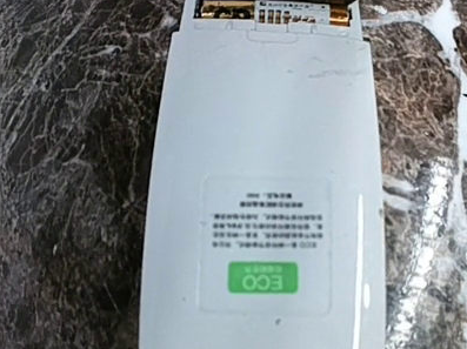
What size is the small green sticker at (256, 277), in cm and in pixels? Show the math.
Physical size: about 1.5 cm
Edges: (228, 277), (298, 277)
Apparent size = 298 - 228 = 70 px
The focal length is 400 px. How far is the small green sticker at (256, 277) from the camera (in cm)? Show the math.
Depth = focal length * physical size / apparent size = 400 * 1.5 / 70 = 8.6 cm
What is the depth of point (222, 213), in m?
0.089
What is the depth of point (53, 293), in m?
0.101
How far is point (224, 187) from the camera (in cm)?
9.1
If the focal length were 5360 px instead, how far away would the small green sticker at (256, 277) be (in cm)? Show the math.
Depth = focal length * physical size / apparent size = 5360 * 1.5 / 70 = 114.9 cm
